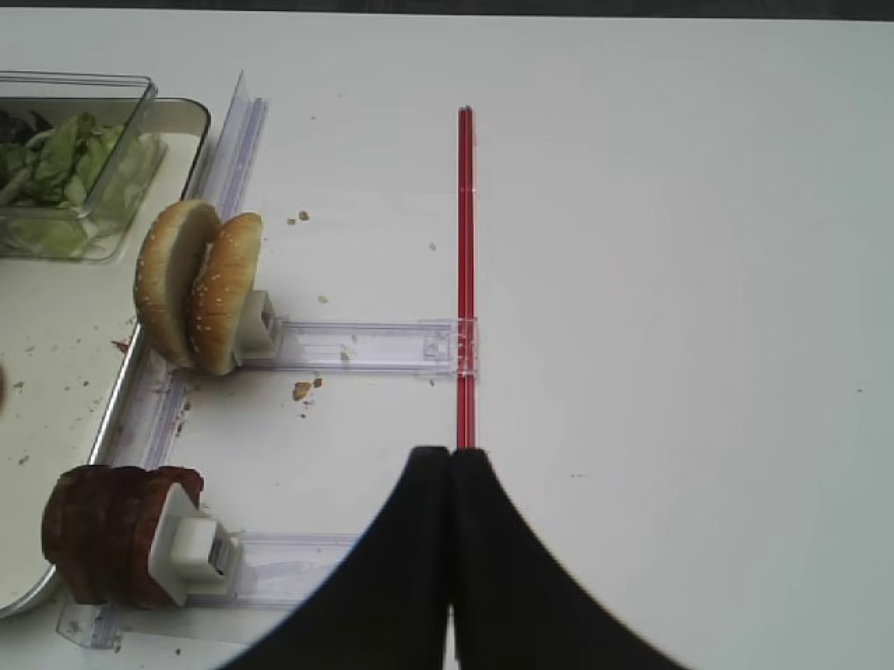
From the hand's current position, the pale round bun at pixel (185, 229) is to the left.
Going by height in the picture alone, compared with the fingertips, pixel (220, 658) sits lower.
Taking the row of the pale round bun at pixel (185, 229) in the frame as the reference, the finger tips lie below it.
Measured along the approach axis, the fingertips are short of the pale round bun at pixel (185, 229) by 231 millimetres.
